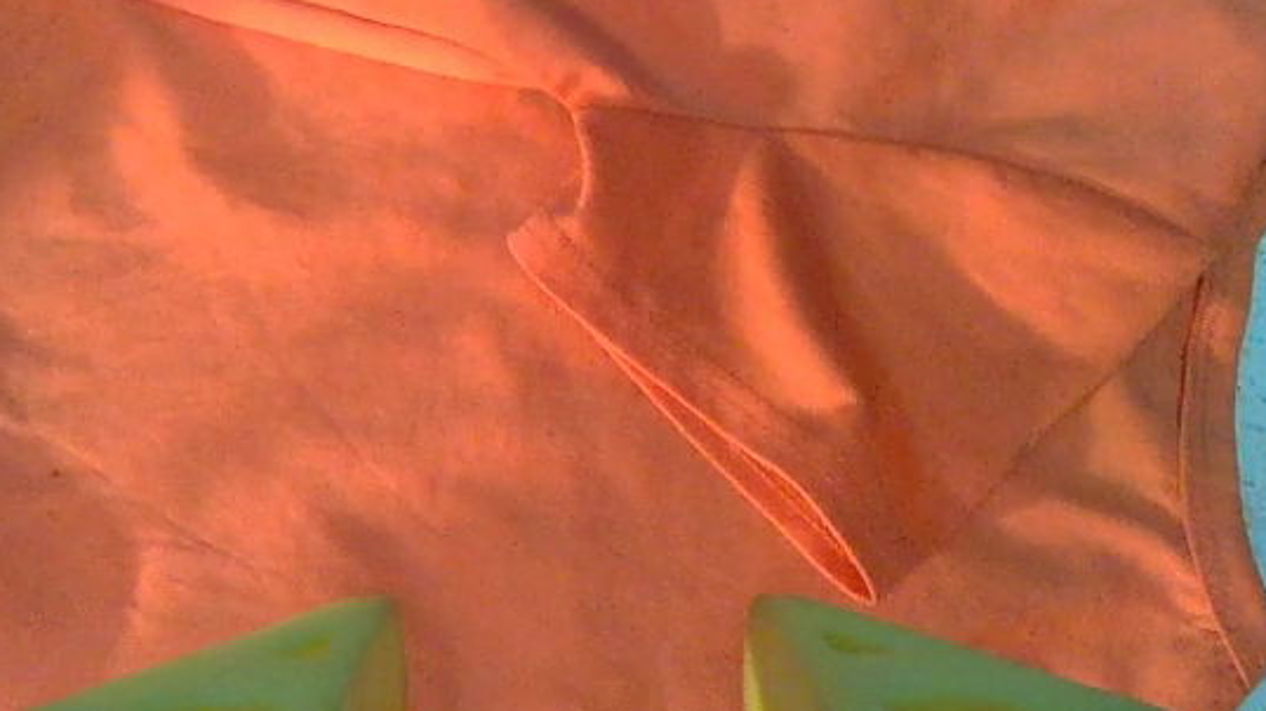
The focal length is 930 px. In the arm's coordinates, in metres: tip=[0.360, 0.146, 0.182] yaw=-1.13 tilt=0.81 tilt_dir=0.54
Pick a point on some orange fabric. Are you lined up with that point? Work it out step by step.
Orange fabric: pixel (332, 203)
Going straight down, the gripper lands at: (639, 634)
Offset right in the picture: about -0.096 m
Offset up in the picture: about 0.134 m
Picture right, in the arm's axes = (cos(yaw), sin(yaw)) = (cos(-1.13), sin(-1.13)) = (0.427, -0.904)
Picture up, in the arm's axes = (-sin(yaw), cos(yaw)) = (0.904, 0.427)
Move = offset right * picture right + offset up * picture up = -0.096 * (0.427, -0.904) + 0.134 * (0.904, 0.427) = (0.080, 0.144) m
Target = tip + move = (0.360, 0.146) + (0.080, 0.144) = (0.440, 0.290) m
Length of the move = sqrt(0.080^2 + 0.144^2) = 0.165 m
Lined up (within 0.02 m)? 0.165 >= 0.02, so no
